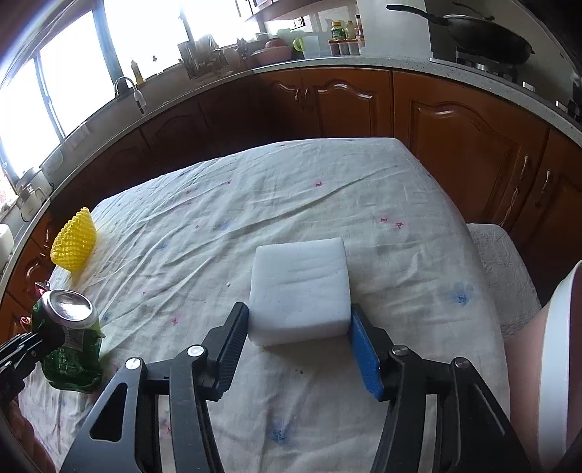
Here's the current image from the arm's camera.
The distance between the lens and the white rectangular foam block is 4.8 inches.
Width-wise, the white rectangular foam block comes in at 2.2 inches.
